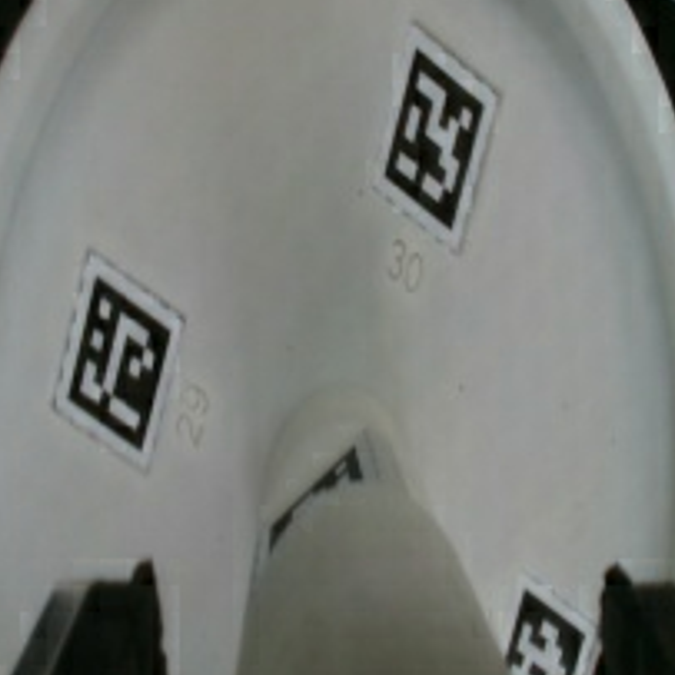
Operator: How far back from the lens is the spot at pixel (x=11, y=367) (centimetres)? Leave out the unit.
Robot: 13.5
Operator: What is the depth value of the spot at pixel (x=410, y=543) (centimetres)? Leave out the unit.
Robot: 7.4
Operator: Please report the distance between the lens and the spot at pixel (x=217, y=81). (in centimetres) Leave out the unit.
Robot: 13.3
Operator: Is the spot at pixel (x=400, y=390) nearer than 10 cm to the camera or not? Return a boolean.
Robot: False
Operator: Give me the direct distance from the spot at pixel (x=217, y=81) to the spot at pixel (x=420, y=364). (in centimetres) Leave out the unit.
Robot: 6.7
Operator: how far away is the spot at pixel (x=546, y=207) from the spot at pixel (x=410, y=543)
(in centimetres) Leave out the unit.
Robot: 8.8
